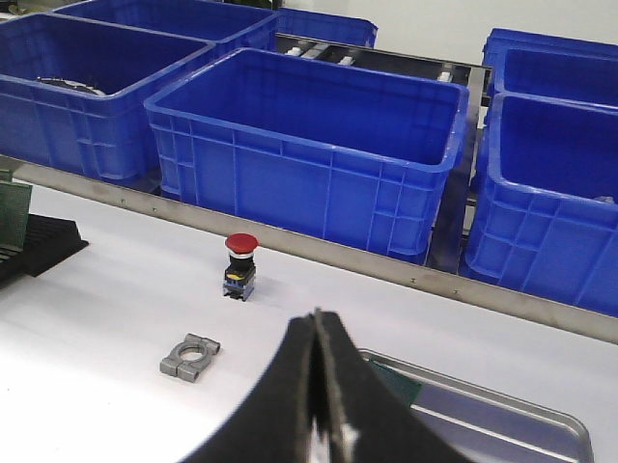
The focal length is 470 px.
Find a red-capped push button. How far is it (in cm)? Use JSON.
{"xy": [241, 243], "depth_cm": 55.9}
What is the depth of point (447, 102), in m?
0.814
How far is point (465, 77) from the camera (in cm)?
135.0
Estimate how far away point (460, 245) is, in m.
0.679
